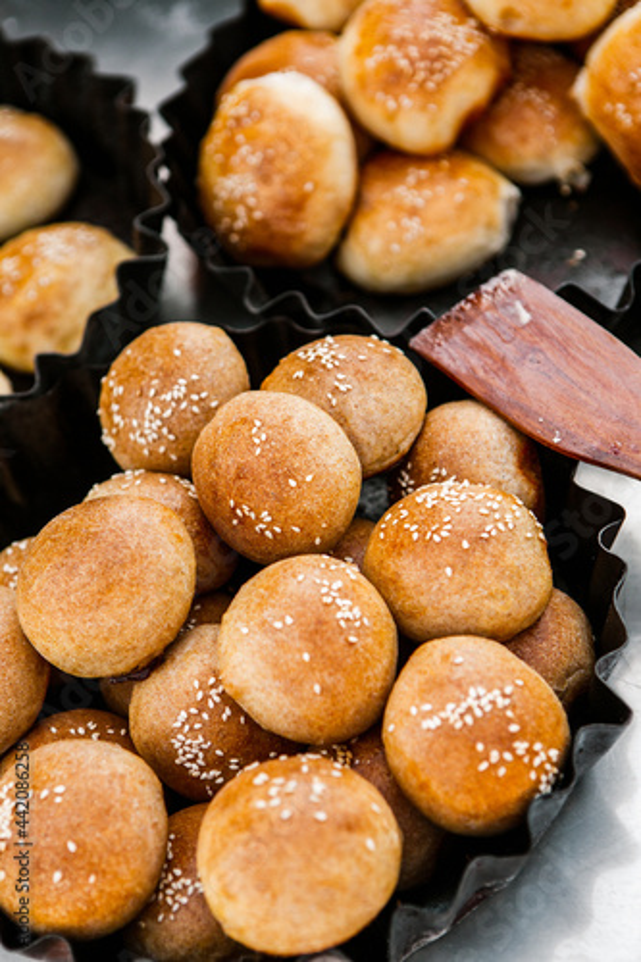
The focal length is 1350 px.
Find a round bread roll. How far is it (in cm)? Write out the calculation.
Location: (297, 855)
Endpoints: (208, 903), (387, 807)
Apparent span = √((387 − 208)² + (903 − 807)²) = 203 px
Actual span ≈ 6.3 cm
Distance from the camera = focal length × actual span ÷ apparent span = 1350 × 6.3 ÷ 203 = 41.9 cm
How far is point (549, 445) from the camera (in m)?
0.54
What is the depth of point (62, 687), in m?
0.55
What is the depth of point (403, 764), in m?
0.45
